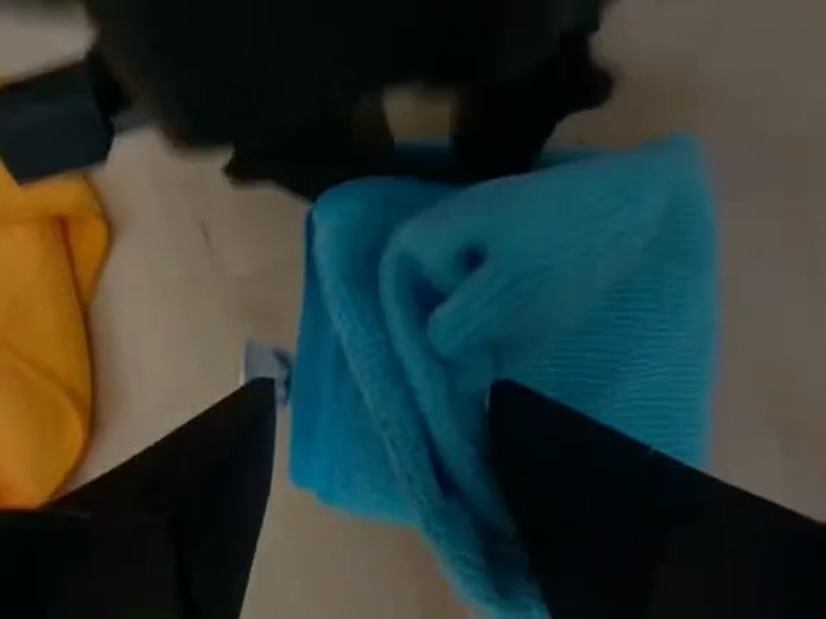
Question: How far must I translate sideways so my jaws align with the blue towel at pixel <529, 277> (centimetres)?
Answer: Approximately 2.6 centimetres right.

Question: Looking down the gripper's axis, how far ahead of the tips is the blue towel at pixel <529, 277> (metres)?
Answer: Still 0.007 metres.

